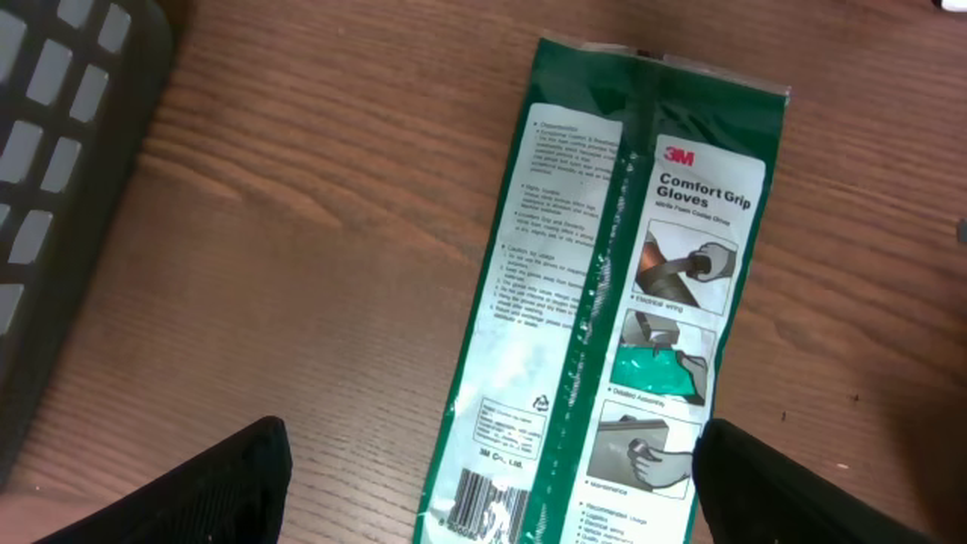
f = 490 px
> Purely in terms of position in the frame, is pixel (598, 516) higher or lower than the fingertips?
Lower
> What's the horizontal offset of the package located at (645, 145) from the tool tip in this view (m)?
Right by 0.083 m
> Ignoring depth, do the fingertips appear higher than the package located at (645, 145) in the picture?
No
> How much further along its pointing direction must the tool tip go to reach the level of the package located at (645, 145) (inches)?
Roughly 7.4 in
